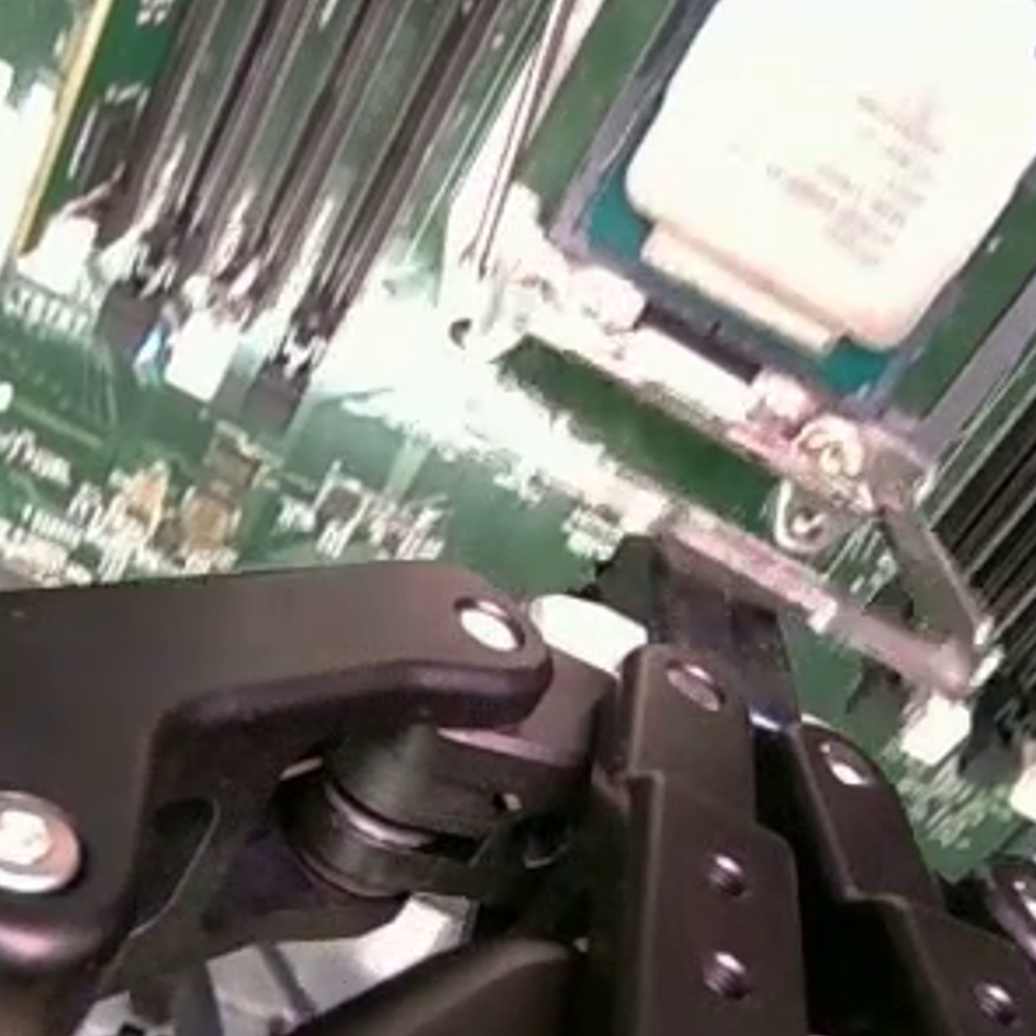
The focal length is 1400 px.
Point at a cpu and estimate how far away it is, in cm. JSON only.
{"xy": [876, 113], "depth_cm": 16.6}
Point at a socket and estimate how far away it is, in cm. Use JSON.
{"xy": [684, 372], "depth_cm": 18.8}
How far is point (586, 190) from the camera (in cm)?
17.6
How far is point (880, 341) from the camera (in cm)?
18.1
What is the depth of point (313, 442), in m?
0.201
